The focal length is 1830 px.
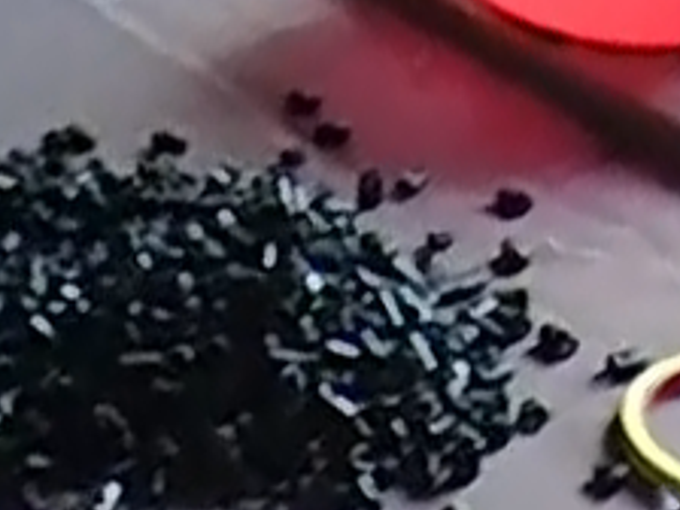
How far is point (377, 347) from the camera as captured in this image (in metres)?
0.635

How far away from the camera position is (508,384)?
66.4cm

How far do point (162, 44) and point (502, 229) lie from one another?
24.2cm

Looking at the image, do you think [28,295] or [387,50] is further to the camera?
[387,50]

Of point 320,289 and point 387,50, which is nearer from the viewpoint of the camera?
point 320,289

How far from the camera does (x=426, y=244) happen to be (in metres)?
0.765

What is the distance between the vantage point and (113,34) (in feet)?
3.113

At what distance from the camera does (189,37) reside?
0.930 metres

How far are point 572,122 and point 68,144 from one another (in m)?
0.248

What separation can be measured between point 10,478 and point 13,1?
46.9 cm

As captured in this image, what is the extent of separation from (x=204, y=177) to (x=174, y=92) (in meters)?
0.119

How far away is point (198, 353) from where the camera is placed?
620mm

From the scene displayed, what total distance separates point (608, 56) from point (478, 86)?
3.24 inches

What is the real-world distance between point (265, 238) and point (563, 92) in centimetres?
29.5

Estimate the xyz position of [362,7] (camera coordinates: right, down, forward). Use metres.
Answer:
(0.012, -0.136, 1.007)

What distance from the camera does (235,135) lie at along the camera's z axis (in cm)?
84.8

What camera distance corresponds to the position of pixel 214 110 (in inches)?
34.59

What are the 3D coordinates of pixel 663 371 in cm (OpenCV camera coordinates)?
(11.9, 4.3, 66.7)

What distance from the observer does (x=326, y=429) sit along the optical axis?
60.8 centimetres

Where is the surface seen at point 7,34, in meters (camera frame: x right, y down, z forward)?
(-0.171, -0.114, 0.964)
